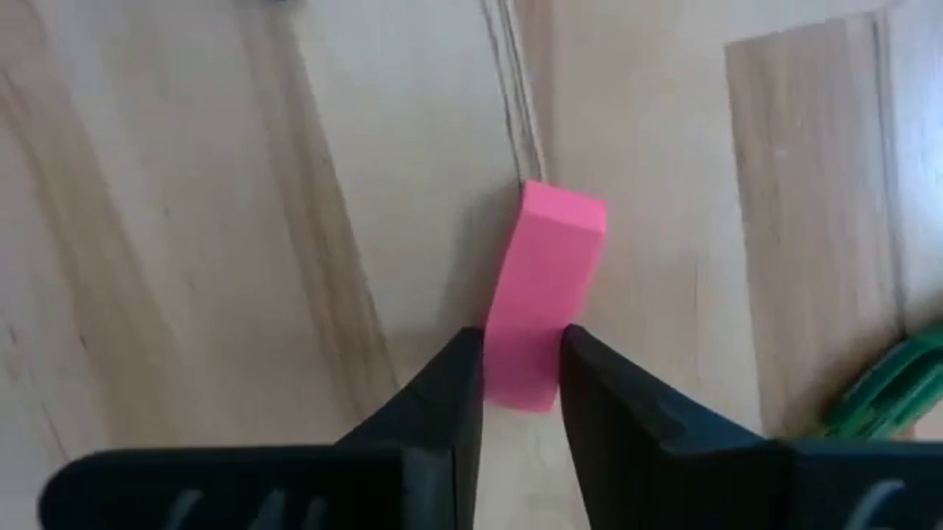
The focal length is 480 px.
### Checking: how far is the pink eraser from my camera right now?
A: 9.8 centimeters
B: 5.7 centimeters
A: 9.8 centimeters

### Before I do anything, I need to know how wide the pink eraser is.
A: 1.8 centimeters
B: 3.8 centimeters
A: 1.8 centimeters

### how long is the pink eraser
A: 5.0 centimeters
B: 9.6 centimeters
A: 5.0 centimeters

